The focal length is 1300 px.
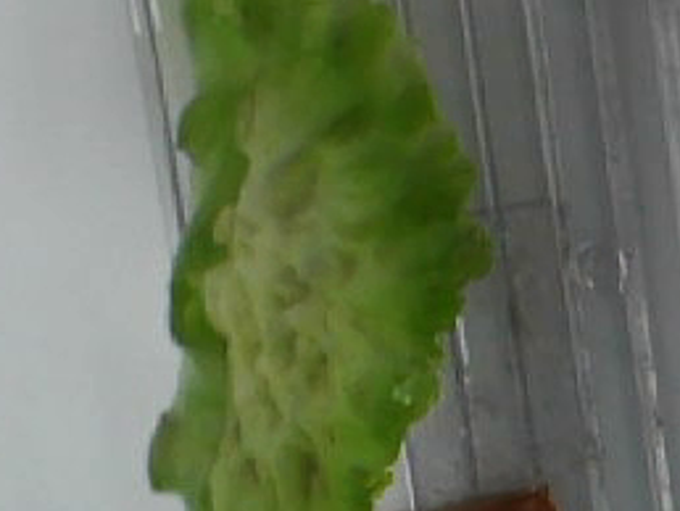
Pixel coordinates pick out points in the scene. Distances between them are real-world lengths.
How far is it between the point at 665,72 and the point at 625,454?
0.231ft

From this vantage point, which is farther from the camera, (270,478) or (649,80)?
(649,80)

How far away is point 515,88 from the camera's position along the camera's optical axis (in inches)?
9.02

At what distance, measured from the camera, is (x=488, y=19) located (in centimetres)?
22.6

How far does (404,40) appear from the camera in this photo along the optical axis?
0.739 feet

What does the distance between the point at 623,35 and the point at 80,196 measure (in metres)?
0.101

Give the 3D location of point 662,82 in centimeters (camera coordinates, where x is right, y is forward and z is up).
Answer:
(5.7, 22.8, 3.0)

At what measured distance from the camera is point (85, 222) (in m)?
0.237

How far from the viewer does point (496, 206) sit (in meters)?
0.235

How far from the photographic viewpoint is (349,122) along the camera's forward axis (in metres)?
0.227

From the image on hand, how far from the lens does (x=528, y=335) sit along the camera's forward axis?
0.241 metres

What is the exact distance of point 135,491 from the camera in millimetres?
250

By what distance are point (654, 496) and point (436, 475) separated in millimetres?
40

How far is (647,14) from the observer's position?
0.225 meters

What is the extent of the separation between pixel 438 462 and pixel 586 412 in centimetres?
2.9

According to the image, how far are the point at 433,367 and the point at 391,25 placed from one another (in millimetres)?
62

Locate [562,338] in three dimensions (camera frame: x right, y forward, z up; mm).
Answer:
(40, 241, -15)

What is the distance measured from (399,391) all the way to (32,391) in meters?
0.067

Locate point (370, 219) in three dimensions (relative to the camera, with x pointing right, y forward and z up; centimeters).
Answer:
(0.5, 23.0, 0.6)
